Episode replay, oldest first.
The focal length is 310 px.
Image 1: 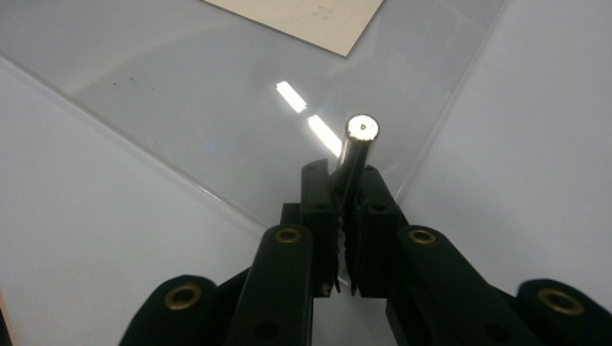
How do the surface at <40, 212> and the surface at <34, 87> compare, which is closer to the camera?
The surface at <40, 212> is closest.
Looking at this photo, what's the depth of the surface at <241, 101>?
I'd say 142 mm.
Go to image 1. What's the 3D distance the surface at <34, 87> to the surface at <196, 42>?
77 mm or so.
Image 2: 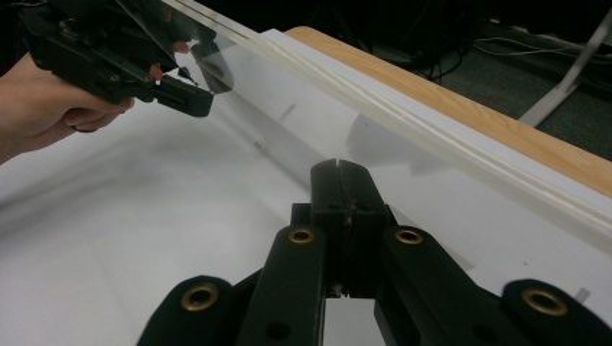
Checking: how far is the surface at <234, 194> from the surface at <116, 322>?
I get 151 mm.
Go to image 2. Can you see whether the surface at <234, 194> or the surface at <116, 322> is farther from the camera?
The surface at <234, 194> is further.
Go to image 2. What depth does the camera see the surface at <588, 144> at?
The depth is 1241 mm.
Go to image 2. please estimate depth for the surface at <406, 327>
The surface at <406, 327> sits about 66 mm away.
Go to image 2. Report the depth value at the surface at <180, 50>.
Maybe 257 mm.
